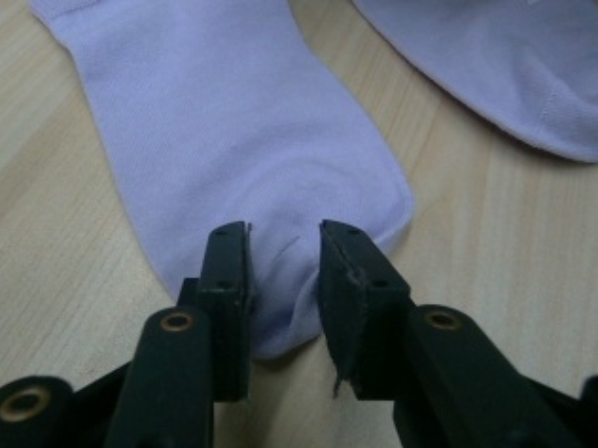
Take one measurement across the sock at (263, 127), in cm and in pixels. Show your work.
Physical span ≈ 8.0 cm
Opposite edges: (120, 194), (345, 90)
Span in pixels = √((345 - 120)² + (194 - 90)²) = 248 px
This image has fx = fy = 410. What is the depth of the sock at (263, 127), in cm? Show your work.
Depth = focal length × physical span / span in pixels = 410 × 8.0 / 248 = 13.2 cm
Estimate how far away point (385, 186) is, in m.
0.113
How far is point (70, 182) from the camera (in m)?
0.127
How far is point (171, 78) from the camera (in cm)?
13.6
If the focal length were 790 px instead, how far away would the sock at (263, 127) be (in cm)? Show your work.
Depth = focal length × physical span / span in pixels = 790 × 8.0 / 248 = 25.5 cm
